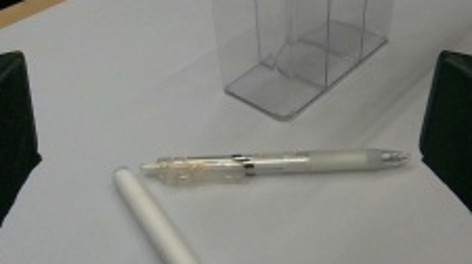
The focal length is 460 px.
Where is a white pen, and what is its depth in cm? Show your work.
Location: (221, 168)
Edge pixels: (143, 173), (407, 160)
Size in pixels = sqrt((407 - 143)^2 + (173 - 160)^2) = 264 px
Physical size ≈ 15.0 cm
Distance = focal length * physical size / size in pixels = 460 * 15.0 / 264 = 26.1 cm
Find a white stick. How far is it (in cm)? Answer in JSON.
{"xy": [164, 235], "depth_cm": 22.4}
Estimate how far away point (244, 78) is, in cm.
30.2
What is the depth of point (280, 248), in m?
0.221
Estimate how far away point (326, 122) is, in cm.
28.8
